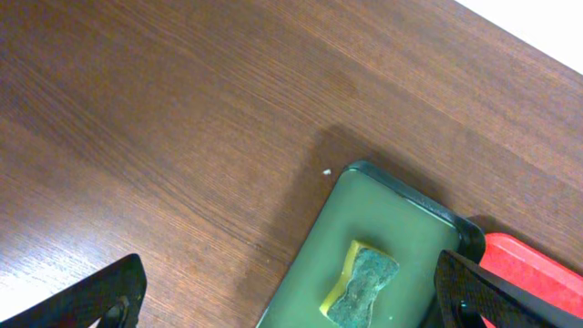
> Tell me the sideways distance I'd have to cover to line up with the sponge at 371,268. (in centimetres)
9.1 cm to the right
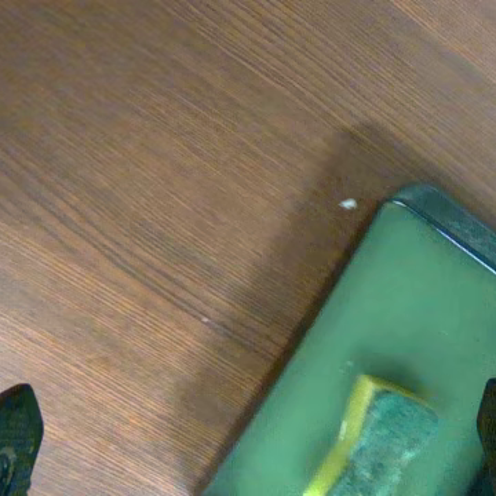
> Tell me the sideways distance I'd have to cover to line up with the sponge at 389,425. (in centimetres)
8.3 cm to the right
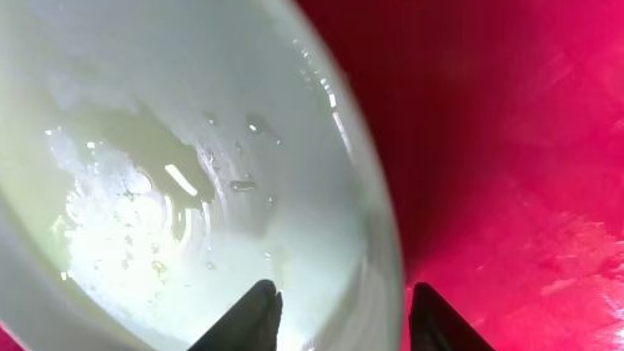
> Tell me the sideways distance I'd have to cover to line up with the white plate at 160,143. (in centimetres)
5.1 cm to the left
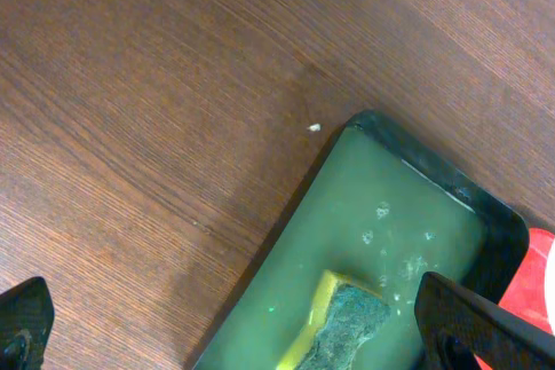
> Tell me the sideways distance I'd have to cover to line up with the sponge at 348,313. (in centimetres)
8.8 cm to the right
